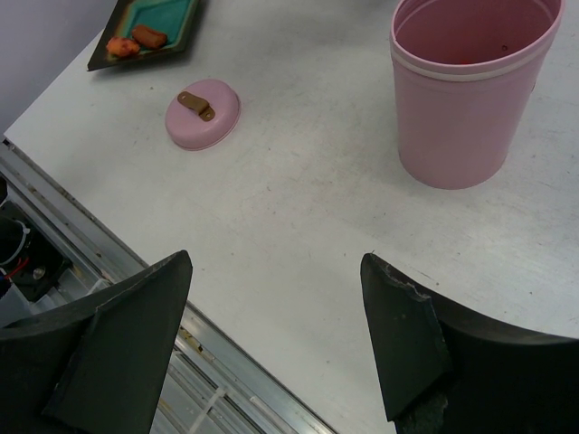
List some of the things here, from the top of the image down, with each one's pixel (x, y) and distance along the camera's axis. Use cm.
1. green tray: [173, 17], 61.6 cm
2. brown toy sausage: [151, 39], 58.4 cm
3. orange toy food: [119, 47], 59.5 cm
4. pink bucket: [466, 71], 22.4 cm
5. pink lid: [220, 105], 46.7 cm

